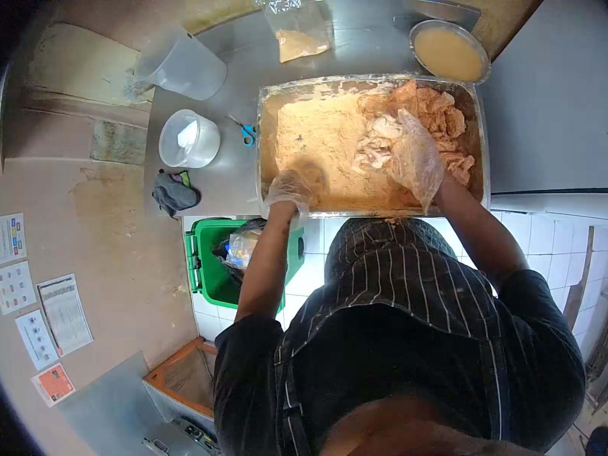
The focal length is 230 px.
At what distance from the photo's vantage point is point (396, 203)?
1.714 ft

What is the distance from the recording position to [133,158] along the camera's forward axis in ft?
3.85

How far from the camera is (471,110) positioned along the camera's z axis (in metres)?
0.39

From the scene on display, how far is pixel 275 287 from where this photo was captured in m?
0.42

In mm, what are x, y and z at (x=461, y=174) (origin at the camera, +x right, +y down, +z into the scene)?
(361, -126, 441)

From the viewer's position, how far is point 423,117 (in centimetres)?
45.8

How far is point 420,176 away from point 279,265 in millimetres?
295

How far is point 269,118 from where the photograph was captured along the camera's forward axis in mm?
544

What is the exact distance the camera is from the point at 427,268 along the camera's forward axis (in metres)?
0.27

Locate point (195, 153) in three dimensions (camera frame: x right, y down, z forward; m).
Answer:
(-0.311, -0.209, 0.589)

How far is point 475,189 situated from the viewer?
423mm

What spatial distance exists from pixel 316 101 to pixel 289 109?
0.08 meters

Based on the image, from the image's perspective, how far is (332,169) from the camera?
571mm

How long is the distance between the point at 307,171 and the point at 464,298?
1.461 ft

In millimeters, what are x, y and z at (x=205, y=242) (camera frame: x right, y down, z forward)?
(-477, 68, 1055)
